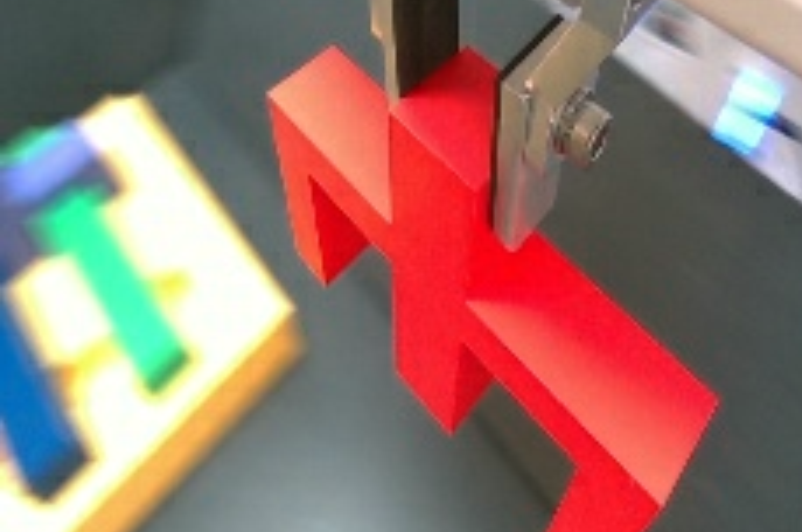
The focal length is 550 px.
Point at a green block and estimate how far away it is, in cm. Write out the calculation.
Location: (71, 225)
Opposite edges: (60, 196), (159, 385)
Size in the image = √((159 - 60)² + (385 - 196)²) = 213 px
True size ≈ 14.2 cm
Distance = focal length · true size / size in the image = 550 · 14.2 / 213 = 36.7 cm
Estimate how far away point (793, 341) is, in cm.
30.0
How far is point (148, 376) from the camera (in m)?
0.337
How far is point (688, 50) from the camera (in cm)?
46.7
